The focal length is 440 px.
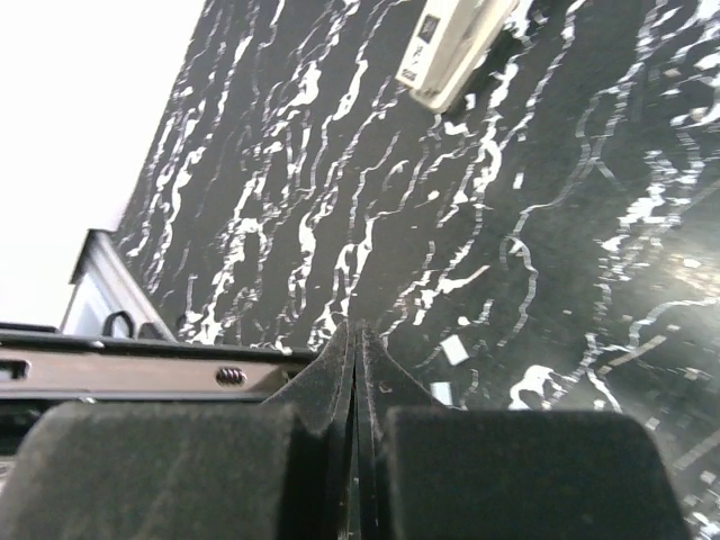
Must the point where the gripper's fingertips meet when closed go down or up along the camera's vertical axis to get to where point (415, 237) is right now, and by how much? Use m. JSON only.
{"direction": "up", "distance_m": 0.046}

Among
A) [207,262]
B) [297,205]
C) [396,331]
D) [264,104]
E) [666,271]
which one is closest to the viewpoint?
[666,271]

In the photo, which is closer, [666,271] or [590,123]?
[666,271]

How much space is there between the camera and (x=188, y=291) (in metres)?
0.482

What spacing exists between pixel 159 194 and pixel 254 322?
244 mm

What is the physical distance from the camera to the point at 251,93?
45.0 centimetres

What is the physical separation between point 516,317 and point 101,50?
1.832 feet

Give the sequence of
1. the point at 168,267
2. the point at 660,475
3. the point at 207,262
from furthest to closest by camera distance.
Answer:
the point at 168,267 > the point at 207,262 > the point at 660,475

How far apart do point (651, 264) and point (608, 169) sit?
0.058 meters

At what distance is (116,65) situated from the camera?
53.7 cm

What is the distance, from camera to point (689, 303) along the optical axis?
0.716 ft

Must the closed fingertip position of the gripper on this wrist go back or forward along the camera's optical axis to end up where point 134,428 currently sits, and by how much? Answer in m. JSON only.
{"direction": "back", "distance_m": 0.116}

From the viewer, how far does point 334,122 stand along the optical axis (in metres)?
0.376

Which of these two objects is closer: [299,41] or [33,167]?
[299,41]

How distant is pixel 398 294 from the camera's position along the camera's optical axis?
0.321 m

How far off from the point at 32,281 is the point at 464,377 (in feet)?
2.077

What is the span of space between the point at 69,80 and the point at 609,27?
56.2 cm

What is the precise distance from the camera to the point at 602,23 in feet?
0.838

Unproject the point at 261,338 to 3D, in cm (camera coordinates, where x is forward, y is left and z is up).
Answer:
(40.3, 9.0, -5.8)

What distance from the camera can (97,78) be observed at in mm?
532

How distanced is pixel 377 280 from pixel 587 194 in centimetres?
15.2

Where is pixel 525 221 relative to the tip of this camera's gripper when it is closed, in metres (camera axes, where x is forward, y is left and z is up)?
(0.122, -0.103, 0.053)

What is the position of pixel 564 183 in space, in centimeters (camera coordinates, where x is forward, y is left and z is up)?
(26.0, -12.0, 5.4)

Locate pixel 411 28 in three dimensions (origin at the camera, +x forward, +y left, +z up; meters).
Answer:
(0.338, -0.039, 0.189)

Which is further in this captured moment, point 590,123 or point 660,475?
point 590,123

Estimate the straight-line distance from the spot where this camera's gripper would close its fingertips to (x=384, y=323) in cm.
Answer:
17.8

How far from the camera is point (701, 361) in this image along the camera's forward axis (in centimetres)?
21.3
